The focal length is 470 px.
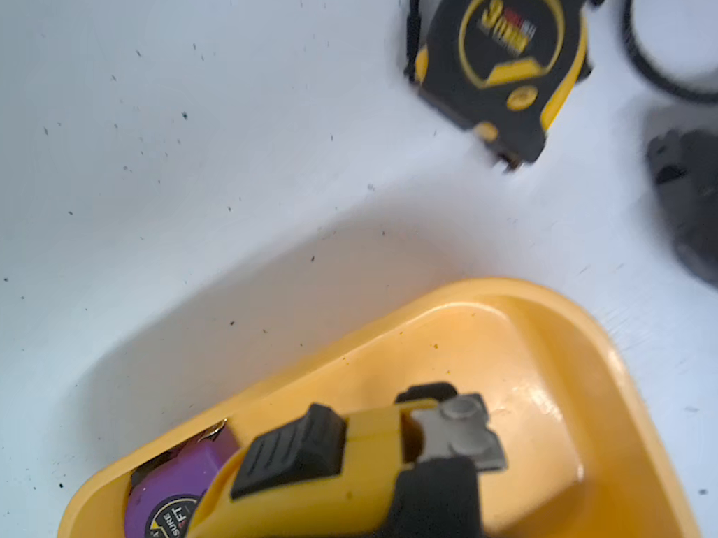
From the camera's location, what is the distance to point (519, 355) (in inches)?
9.14

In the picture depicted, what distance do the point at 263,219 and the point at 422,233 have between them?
78 millimetres

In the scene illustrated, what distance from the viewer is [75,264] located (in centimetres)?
24.0

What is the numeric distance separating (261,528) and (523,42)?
0.599 feet

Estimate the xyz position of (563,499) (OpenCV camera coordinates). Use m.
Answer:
(0.102, 0.109, 0.238)

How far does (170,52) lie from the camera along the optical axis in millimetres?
227

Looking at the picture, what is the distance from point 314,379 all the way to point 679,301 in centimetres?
17.6

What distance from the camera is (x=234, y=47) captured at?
0.738ft

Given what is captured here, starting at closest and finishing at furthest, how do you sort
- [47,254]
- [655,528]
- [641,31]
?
1. [655,528]
2. [641,31]
3. [47,254]

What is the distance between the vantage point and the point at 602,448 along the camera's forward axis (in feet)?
0.711

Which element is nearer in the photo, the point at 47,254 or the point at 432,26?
the point at 432,26

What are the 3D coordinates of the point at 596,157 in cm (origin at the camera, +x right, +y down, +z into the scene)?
(10.6, -4.6, 22.2)

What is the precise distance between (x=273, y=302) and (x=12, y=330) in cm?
14.7

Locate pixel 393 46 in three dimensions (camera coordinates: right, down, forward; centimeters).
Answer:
(1.5, -9.4, 22.2)

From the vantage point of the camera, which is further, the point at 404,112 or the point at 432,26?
the point at 404,112

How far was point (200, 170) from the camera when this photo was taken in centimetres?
23.2

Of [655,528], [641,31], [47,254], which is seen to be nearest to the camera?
[655,528]

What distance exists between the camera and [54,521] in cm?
25.7

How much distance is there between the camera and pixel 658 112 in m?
0.219

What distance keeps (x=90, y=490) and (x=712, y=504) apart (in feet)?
0.951

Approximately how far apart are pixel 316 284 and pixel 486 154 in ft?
0.323

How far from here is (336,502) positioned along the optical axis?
0.232 ft
